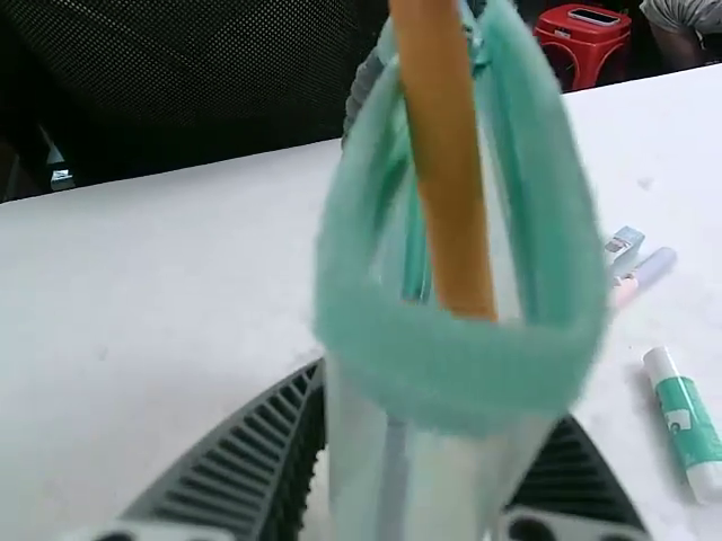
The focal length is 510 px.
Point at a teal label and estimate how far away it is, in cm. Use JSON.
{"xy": [690, 427], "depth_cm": 19.9}
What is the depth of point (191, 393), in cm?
24.0
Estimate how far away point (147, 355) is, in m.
0.25
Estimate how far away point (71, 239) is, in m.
0.29
